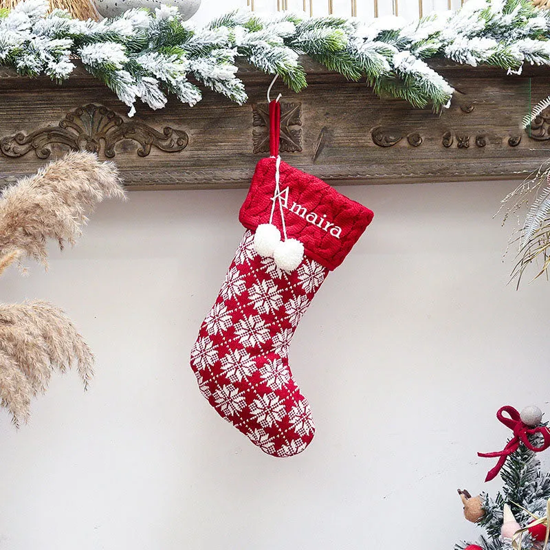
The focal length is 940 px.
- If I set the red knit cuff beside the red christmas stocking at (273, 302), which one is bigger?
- the red christmas stocking
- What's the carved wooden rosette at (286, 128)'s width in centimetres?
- 7 cm
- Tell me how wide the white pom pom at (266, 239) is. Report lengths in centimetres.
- 5 cm
